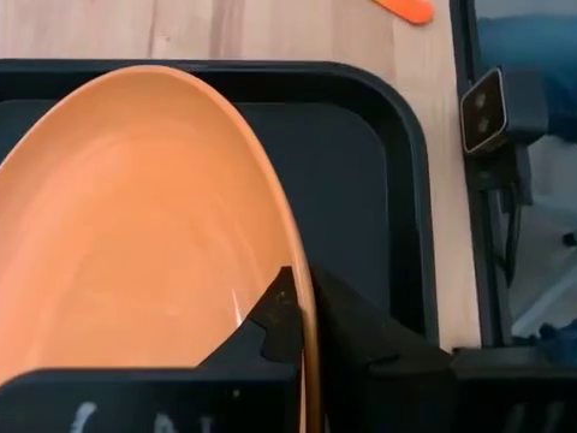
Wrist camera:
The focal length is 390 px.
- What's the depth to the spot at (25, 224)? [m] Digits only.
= 0.196
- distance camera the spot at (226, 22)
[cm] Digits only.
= 29.9
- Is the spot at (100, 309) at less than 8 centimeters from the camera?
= No.
